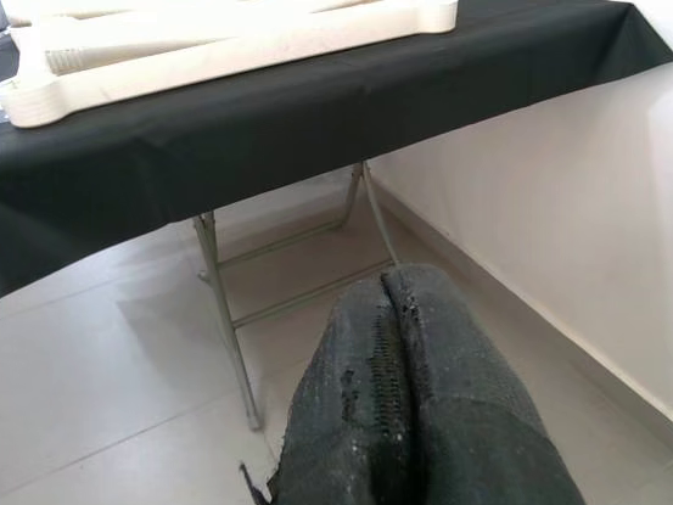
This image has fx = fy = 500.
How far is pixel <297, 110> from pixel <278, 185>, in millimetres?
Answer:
about 83 millimetres
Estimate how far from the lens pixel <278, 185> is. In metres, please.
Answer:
about 0.537 metres
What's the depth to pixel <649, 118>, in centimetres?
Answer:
about 69.6 centimetres
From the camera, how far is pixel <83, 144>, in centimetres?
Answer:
about 45.2 centimetres
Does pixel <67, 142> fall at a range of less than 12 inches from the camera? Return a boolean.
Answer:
false
